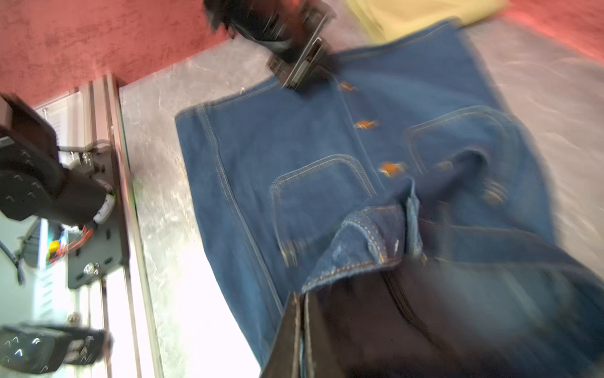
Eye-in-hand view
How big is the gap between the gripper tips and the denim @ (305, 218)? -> 17.1 cm
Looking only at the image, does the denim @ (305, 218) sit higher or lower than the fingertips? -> higher
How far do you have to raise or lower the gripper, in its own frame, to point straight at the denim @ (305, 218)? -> down by 6.5 cm
